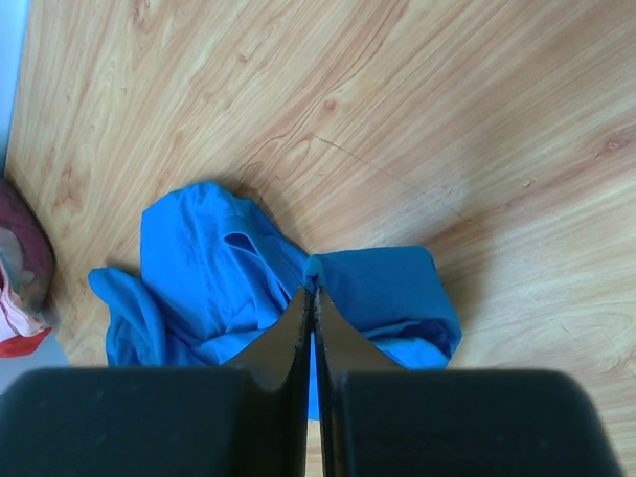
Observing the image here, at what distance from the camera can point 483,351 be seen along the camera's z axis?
260 mm

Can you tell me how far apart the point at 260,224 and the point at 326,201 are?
0.215 feet

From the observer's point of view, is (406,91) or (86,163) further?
(86,163)

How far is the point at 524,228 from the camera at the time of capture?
0.22 m

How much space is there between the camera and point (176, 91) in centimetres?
35.2

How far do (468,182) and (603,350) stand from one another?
116 millimetres

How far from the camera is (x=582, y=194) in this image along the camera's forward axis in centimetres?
19.9

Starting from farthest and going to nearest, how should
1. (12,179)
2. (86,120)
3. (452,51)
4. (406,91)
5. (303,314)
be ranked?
(12,179) → (86,120) → (406,91) → (452,51) → (303,314)

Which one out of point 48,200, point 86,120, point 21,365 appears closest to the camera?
point 86,120

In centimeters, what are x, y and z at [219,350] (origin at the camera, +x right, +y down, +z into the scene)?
(-9.8, 11.2, 40.1)

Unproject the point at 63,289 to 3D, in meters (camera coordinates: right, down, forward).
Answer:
(-0.444, 0.088, 0.697)

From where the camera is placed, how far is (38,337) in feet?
2.39

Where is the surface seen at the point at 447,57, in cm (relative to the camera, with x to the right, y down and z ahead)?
(6.9, -9.7, 21.5)

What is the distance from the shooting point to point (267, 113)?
300 millimetres

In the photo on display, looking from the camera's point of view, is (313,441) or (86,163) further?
(86,163)

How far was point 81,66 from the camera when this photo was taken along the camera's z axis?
0.43 m

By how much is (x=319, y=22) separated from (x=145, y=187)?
0.27 meters

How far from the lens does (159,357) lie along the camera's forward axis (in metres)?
0.44

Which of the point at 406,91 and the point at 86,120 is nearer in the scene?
the point at 406,91

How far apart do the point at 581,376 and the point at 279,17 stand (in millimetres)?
288

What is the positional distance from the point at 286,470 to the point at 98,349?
0.75 metres

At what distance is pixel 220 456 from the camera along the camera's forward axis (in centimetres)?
3.0

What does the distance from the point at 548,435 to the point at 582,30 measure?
20.8 cm
